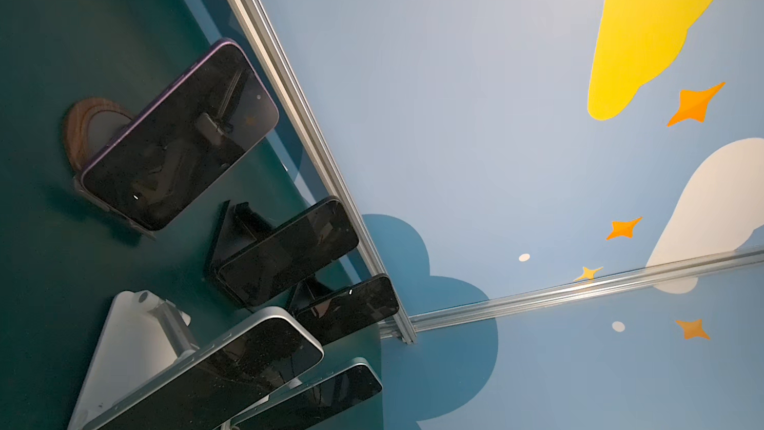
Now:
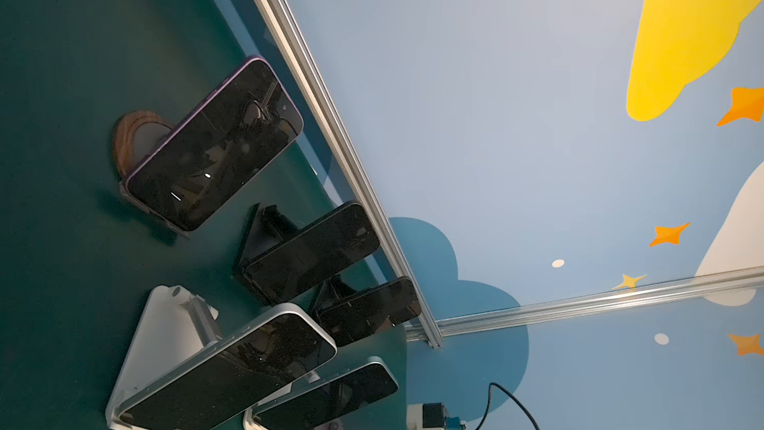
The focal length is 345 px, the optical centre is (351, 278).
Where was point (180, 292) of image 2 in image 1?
[148, 297]
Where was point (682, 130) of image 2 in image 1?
[636, 129]
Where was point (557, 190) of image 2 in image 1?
[524, 186]
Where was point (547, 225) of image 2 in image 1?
[514, 220]
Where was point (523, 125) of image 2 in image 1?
[492, 122]
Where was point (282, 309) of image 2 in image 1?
[267, 313]
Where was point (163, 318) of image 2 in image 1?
[129, 327]
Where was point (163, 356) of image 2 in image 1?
[131, 369]
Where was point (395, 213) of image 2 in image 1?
[367, 210]
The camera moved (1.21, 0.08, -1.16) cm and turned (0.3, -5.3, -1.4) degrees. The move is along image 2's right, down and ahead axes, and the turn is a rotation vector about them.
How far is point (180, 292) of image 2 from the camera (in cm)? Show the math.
Match in image 1: (148, 297)
Lens distortion: small
Corrected for the turn = (148, 297) rotated by (-0.3, 5.3, 1.4) degrees = (188, 294)
Shift in x = 188 − 180 = 8 px, too small to triangulate
Estimated depth ≈ 28.6 cm
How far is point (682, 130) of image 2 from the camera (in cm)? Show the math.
Match in image 1: (636, 129)
Lens distortion: small, but non-square pixels can throw off triangulation
Estimated depth ≈ 51.2 cm
